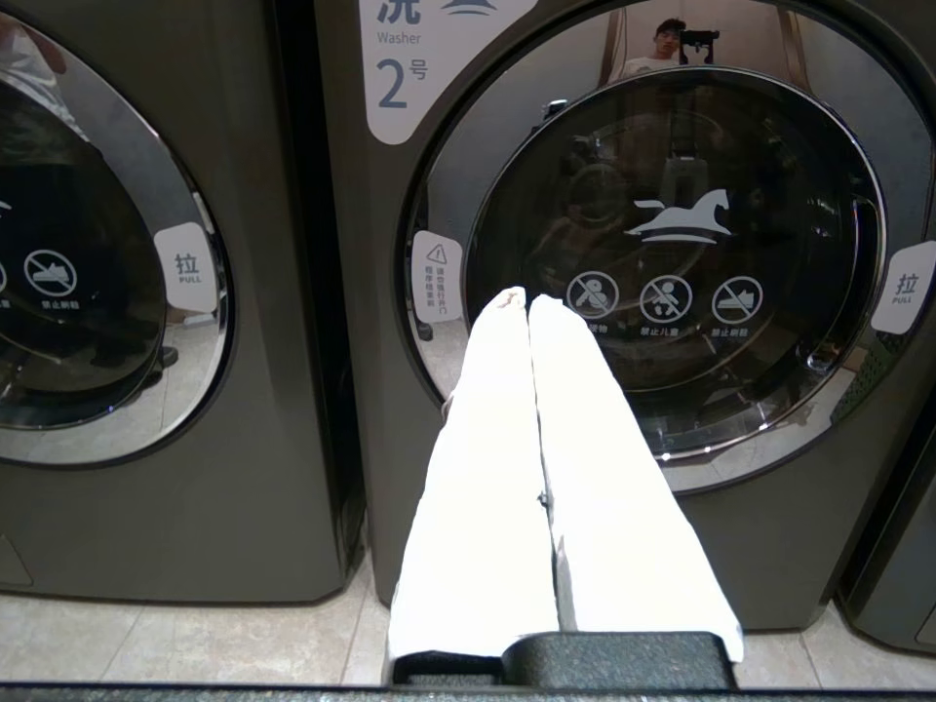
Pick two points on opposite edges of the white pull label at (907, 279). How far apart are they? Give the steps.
Actual size ≈ 9.3 cm
Endpoints: (891, 333), (919, 243)
Size in the image = √((919 − 891)² + (333 − 243)²) = 94 px
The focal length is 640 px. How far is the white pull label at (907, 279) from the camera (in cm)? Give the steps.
Depth = focal length × actual size / size in the image = 640 × 9.3 / 94 = 63.3 cm
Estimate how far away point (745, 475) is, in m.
0.754
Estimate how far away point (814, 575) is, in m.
0.869
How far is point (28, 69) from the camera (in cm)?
57.0
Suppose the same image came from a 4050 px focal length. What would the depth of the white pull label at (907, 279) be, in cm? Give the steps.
Depth = focal length × actual size / size in the image = 4050 × 9.3 / 94 = 400.7 cm
